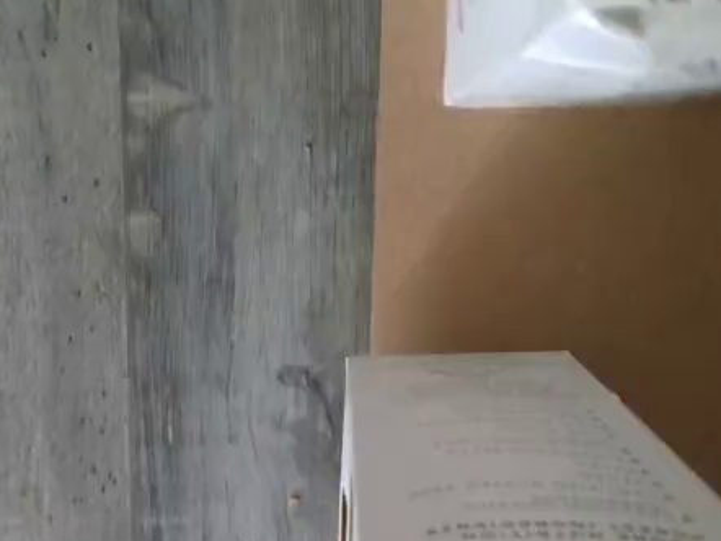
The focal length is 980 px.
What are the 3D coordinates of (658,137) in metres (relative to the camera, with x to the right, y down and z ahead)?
(0.087, -0.039, 0.291)

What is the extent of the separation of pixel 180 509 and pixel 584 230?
190 mm

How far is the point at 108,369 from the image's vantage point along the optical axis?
0.370 metres

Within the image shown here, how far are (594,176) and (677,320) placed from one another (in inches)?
1.96

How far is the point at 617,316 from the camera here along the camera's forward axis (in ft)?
0.974

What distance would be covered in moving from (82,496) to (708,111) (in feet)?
0.855

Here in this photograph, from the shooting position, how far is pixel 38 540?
1.235 ft

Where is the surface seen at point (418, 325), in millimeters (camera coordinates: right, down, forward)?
(18, 17, 299)

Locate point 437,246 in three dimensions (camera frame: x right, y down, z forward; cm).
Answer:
(2.3, -0.7, 29.7)

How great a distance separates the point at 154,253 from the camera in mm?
366

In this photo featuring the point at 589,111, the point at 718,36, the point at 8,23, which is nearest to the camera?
the point at 718,36

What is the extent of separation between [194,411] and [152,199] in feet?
0.268

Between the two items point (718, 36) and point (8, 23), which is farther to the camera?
point (8, 23)

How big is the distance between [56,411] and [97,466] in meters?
0.026

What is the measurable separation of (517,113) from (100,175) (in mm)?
159

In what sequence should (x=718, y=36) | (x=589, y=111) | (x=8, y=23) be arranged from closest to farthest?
(x=718, y=36) < (x=589, y=111) < (x=8, y=23)

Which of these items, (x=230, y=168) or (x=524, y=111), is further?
(x=230, y=168)

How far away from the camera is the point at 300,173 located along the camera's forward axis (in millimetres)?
364

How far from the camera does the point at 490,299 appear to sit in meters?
0.298

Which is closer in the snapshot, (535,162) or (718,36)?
(718,36)

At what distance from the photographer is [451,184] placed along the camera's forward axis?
294 mm

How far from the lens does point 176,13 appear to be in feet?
1.171

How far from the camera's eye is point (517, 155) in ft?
0.960
